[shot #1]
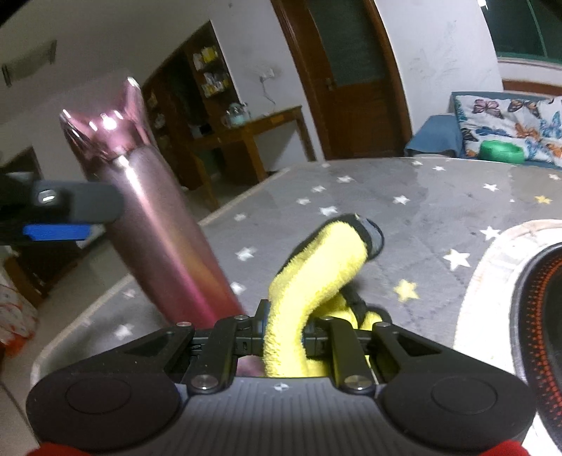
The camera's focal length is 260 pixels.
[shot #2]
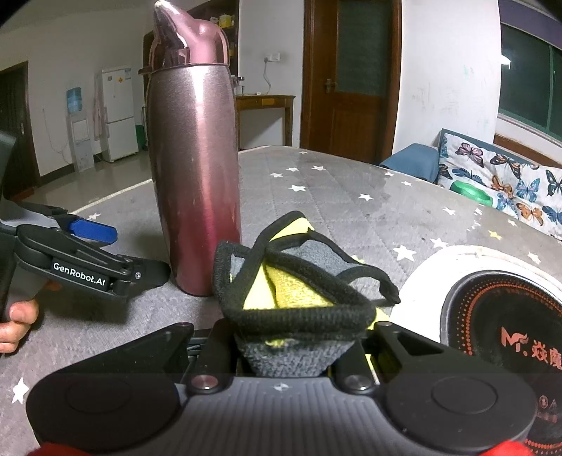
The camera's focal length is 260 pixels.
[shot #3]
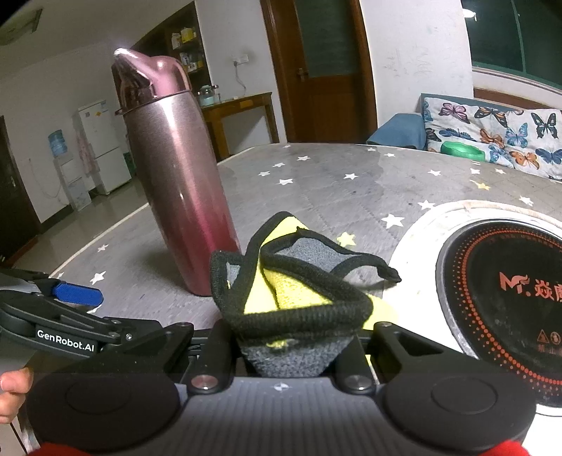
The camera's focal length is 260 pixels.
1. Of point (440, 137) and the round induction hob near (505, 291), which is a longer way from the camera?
Point (440, 137).
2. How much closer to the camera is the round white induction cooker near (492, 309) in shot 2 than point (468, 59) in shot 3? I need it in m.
0.971m.
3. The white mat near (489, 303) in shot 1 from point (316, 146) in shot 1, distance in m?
2.398m.
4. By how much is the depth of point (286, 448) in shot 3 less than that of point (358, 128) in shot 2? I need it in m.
2.174m.
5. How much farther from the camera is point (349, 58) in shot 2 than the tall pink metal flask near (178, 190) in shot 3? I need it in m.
1.757m.
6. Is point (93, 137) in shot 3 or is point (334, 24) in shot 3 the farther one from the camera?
Point (93, 137) in shot 3.
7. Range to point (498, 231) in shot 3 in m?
0.220m.
